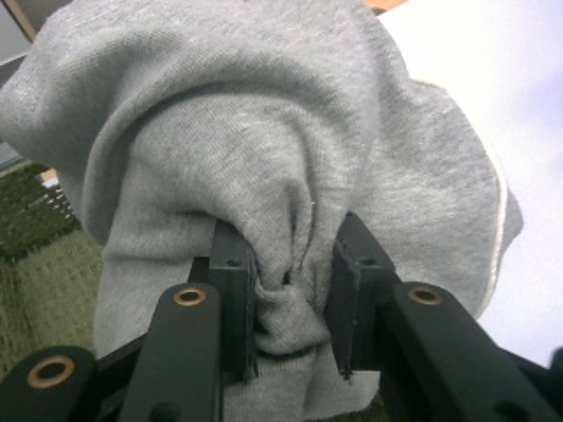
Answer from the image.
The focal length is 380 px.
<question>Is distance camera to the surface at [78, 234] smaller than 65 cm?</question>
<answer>Yes.</answer>
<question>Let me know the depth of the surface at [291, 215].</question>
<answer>Roughly 8.9 cm.</answer>
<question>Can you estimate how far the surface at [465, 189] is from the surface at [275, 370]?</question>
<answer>Roughly 6.7 cm.</answer>
